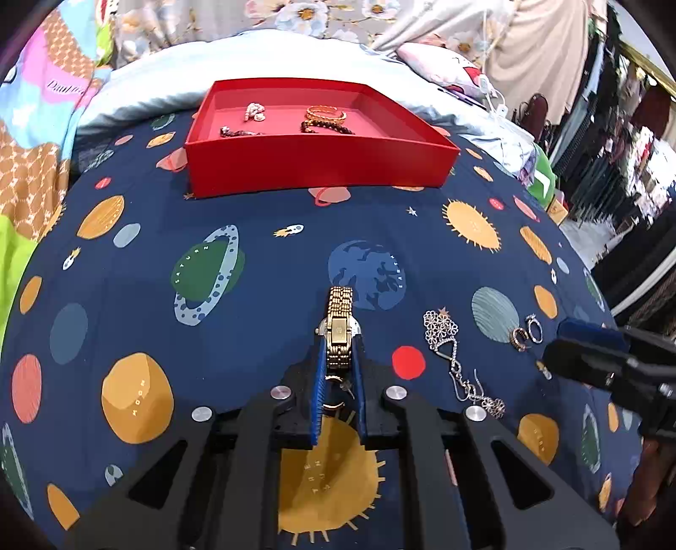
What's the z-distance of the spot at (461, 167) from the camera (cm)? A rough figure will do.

31 centimeters

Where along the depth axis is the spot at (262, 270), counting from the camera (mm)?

149 millimeters

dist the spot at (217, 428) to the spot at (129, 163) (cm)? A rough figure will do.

29 centimeters

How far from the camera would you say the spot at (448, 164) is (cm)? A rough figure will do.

23 centimeters

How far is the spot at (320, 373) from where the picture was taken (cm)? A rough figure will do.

9 centimeters

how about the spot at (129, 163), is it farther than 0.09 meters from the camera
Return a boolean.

True

